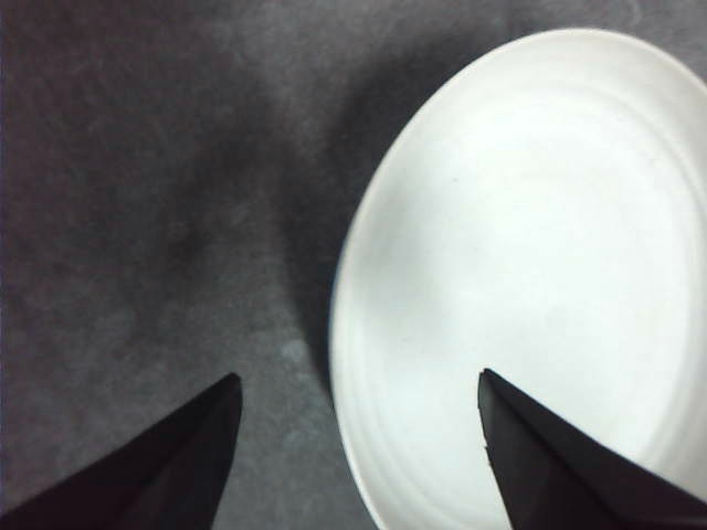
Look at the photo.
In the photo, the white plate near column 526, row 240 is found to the right of the gripper.
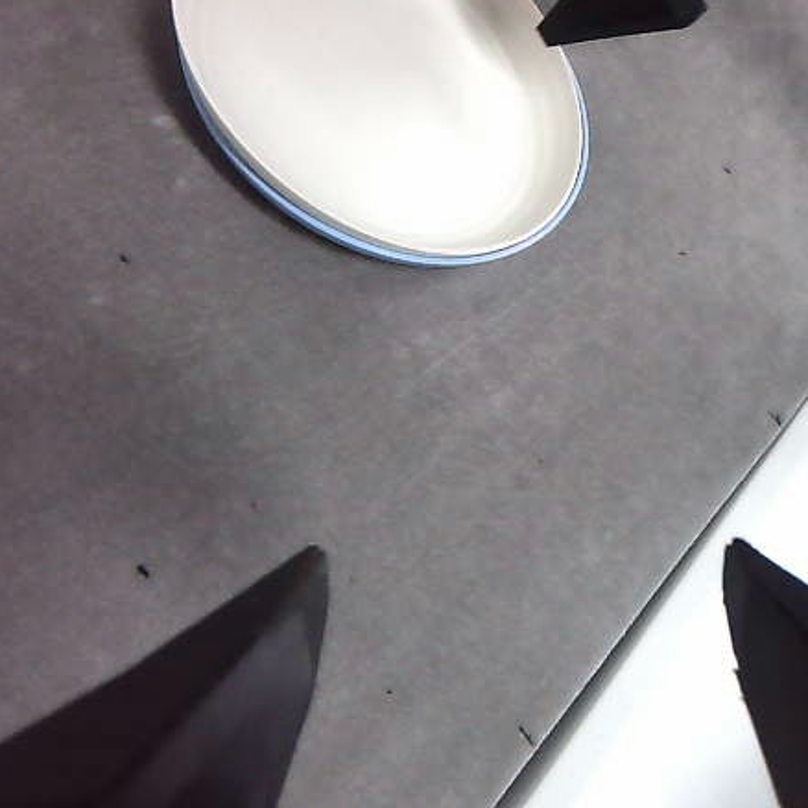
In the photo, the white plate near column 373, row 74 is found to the left of the gripper.
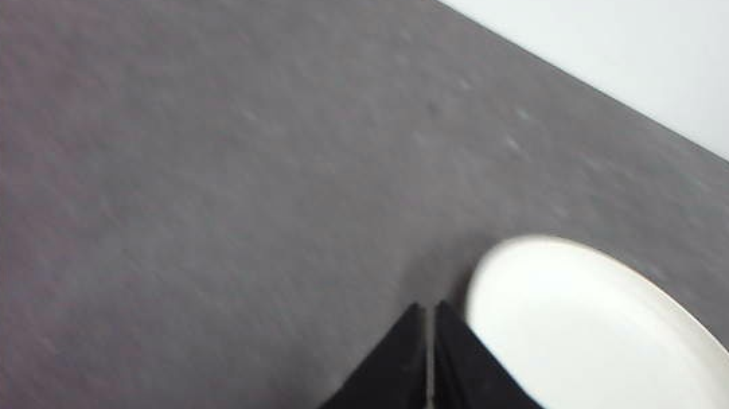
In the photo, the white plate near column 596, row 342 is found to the right of the gripper.
